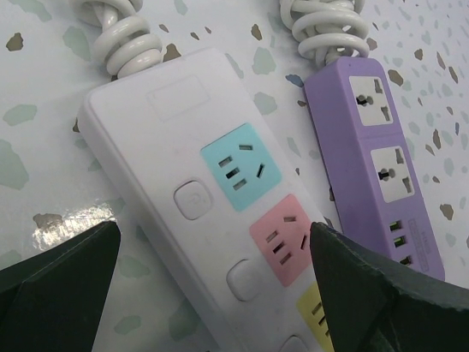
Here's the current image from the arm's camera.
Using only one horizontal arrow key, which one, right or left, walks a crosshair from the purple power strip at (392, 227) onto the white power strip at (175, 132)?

left

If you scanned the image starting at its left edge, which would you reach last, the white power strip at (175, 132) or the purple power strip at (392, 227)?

the purple power strip

